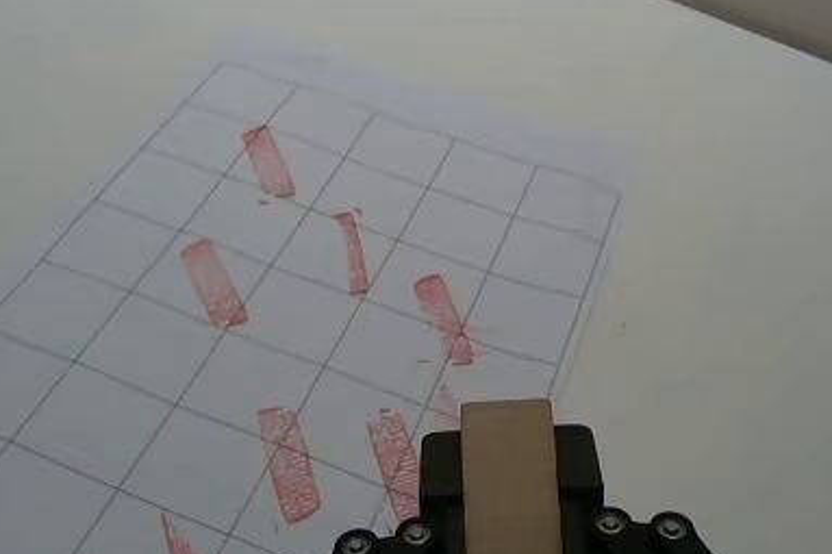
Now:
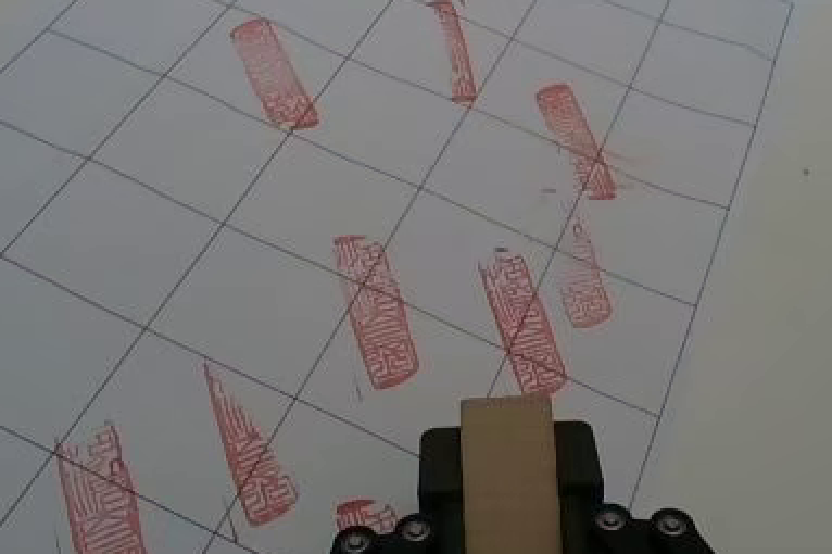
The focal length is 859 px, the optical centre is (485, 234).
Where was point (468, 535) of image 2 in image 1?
on the gripper
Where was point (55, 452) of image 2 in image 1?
out of view
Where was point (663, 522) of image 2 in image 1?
on the gripper
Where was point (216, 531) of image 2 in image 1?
out of view
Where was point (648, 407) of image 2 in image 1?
hidden
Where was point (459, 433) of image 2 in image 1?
on the gripper
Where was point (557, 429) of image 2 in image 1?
on the gripper
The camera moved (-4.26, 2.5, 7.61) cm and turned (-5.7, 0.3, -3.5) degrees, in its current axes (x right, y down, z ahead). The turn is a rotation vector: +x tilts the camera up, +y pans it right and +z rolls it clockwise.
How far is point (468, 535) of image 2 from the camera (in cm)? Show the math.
Same point in image 1: it moves with the camera, so can't triangulate
Depth by eye ≈ 15.7 cm
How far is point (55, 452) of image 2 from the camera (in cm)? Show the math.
Same point in image 1: out of view, so can't triangulate
Depth by eye ≈ 18.7 cm
